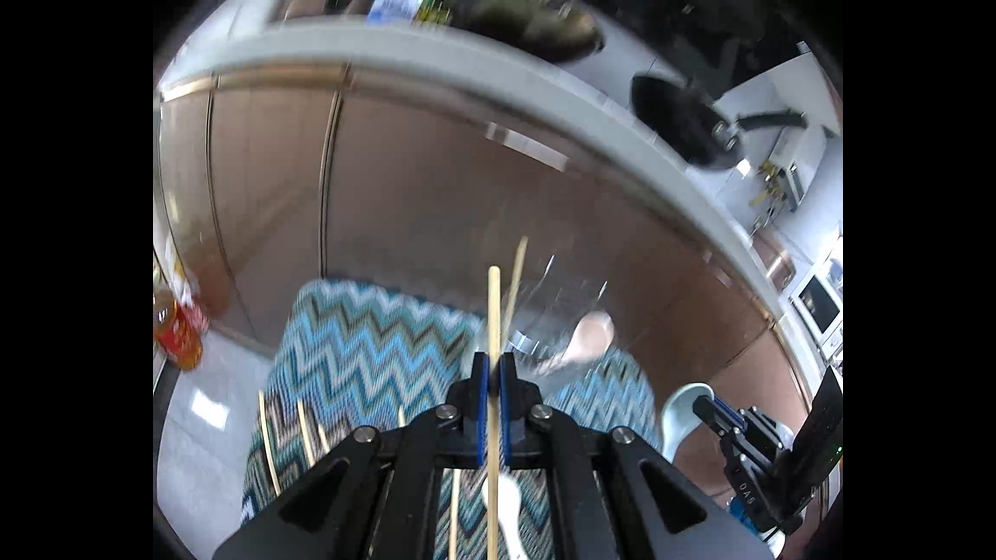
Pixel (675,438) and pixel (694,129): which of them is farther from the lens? pixel (694,129)
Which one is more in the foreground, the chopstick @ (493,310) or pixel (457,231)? chopstick @ (493,310)
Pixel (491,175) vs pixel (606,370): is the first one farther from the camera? no
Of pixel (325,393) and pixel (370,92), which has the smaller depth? pixel (370,92)
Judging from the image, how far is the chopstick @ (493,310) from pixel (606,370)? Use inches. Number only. 14.8
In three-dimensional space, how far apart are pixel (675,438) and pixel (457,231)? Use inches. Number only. 12.2
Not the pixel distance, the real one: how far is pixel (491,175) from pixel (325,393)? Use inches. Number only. 11.7
